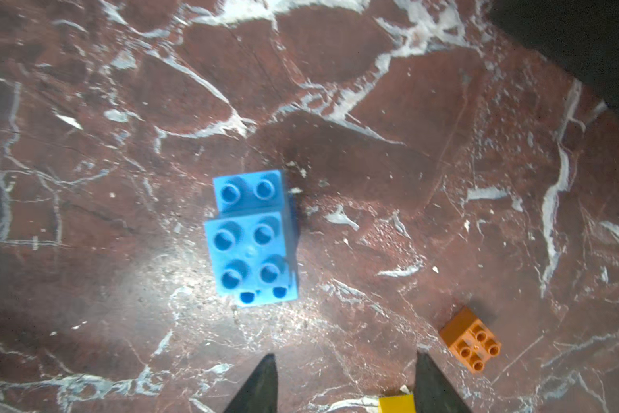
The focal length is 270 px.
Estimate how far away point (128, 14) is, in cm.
16.2
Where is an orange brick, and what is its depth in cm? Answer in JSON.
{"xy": [474, 345], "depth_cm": 20.6}
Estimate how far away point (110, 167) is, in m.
0.174
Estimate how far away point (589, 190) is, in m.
0.216
